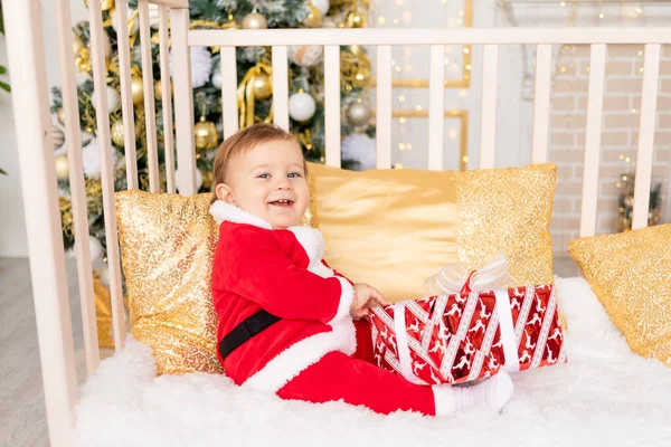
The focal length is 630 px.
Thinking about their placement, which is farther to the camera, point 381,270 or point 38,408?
point 38,408

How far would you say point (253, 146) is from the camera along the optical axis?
1041 millimetres

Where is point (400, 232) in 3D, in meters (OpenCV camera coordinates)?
(0.12, 0.02, 1.15)

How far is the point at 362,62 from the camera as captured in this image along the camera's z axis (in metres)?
2.24

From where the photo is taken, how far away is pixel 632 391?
931 millimetres

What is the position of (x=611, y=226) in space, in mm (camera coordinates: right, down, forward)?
(1193, 12, 2746)

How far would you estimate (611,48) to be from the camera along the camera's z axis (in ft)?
8.62

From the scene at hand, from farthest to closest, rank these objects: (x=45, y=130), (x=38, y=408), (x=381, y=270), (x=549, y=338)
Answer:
(x=38, y=408) > (x=381, y=270) > (x=549, y=338) > (x=45, y=130)

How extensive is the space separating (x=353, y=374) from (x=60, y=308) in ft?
1.31

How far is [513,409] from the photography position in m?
0.86

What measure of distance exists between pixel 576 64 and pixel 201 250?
2.11m

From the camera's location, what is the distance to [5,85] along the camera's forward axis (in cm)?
239

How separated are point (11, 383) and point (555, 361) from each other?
1.27 meters

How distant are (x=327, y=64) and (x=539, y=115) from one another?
46 cm

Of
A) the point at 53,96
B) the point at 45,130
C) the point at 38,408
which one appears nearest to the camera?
the point at 45,130

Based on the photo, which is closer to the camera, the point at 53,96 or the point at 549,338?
the point at 549,338

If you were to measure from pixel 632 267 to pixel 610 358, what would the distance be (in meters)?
0.17

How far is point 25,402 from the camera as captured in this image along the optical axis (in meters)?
1.44

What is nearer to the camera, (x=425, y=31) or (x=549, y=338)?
(x=549, y=338)

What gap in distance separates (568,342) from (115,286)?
771 millimetres

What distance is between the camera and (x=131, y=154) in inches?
43.8

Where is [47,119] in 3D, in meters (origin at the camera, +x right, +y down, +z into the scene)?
(-0.35, -0.13, 0.76)

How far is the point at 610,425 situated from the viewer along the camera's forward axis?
2.61 ft
